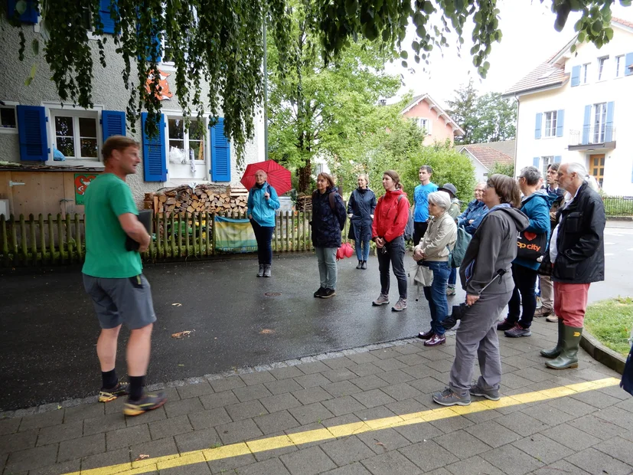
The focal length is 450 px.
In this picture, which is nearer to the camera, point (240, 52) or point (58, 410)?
point (58, 410)

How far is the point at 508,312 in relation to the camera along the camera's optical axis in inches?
216

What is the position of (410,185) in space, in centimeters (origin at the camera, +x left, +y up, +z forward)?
(-322, 177, 1553)

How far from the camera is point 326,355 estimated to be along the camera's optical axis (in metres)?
4.66

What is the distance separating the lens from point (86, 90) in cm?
635

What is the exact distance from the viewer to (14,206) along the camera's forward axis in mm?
9664

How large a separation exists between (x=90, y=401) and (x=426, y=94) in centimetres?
4270

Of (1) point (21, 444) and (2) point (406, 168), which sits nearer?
(1) point (21, 444)

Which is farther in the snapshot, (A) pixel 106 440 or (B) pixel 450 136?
(B) pixel 450 136

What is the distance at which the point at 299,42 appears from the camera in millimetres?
6887

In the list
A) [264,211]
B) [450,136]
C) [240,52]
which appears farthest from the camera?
[450,136]

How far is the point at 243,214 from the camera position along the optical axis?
35.8ft

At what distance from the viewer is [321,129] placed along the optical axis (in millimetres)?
22453

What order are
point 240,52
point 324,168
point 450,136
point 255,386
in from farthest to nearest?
point 450,136, point 324,168, point 240,52, point 255,386

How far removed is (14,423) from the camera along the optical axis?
10.7 ft

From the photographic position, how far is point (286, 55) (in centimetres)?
632

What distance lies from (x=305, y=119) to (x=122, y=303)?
14.9 meters

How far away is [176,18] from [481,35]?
3757 mm

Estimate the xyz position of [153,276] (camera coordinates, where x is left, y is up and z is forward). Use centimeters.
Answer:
(312, -75, 869)

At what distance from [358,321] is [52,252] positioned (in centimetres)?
687

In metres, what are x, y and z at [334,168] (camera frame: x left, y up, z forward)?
(-0.85, 3.32, 22.02)

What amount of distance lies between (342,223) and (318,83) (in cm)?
1496

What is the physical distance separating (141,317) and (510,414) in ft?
9.42
